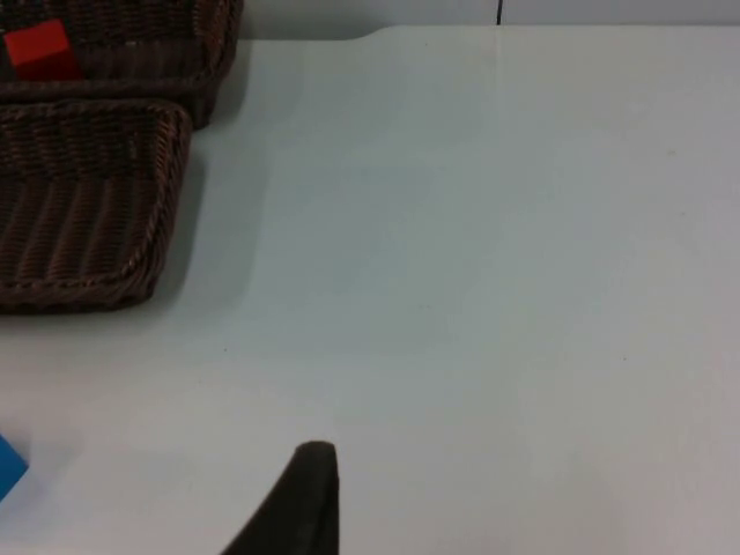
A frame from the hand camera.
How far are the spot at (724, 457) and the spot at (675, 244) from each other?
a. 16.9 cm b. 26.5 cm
a.
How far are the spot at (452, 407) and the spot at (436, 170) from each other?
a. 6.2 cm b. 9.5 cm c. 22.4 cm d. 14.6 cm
c.
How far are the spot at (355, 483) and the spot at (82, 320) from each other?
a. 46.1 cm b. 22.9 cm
b.
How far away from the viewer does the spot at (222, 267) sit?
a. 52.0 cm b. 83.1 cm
a.
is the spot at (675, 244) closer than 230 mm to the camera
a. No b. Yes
a.
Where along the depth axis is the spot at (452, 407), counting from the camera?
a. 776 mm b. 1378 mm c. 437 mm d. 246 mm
c.
